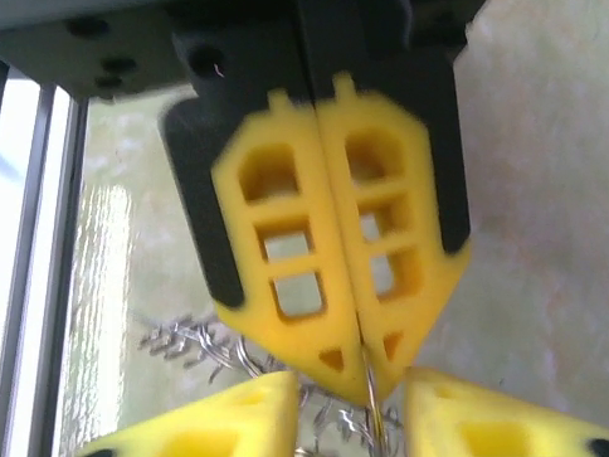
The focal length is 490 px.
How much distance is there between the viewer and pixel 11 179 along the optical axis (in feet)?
0.956

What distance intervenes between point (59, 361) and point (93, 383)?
2.2cm

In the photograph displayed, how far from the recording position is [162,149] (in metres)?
0.299

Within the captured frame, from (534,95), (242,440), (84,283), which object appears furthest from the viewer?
(534,95)

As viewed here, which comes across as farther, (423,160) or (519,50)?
(519,50)

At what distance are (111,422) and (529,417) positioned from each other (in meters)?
0.232

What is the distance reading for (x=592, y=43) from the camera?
0.341 meters

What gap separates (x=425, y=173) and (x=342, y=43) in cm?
2.8

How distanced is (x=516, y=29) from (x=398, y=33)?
31.5 centimetres

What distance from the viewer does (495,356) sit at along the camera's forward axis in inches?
10.53

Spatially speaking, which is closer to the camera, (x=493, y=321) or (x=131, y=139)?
(x=493, y=321)

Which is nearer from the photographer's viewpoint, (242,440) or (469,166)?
(242,440)

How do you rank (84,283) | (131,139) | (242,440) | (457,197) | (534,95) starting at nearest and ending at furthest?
(242,440) → (457,197) → (84,283) → (131,139) → (534,95)

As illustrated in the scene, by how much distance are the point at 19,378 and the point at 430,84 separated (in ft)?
0.852

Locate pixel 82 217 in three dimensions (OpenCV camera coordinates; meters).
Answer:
(-0.124, -0.007, 0.284)

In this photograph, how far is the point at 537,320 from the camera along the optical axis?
0.275m

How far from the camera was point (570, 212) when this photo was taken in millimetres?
297

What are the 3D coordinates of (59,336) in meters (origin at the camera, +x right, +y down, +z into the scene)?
(-0.126, 0.056, 0.266)

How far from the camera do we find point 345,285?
93 millimetres

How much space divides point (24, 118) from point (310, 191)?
281 millimetres

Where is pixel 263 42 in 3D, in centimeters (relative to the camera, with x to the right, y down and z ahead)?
(-0.7, -3.3, 8.5)

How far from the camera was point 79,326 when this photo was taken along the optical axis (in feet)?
0.871

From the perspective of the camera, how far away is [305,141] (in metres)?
0.085
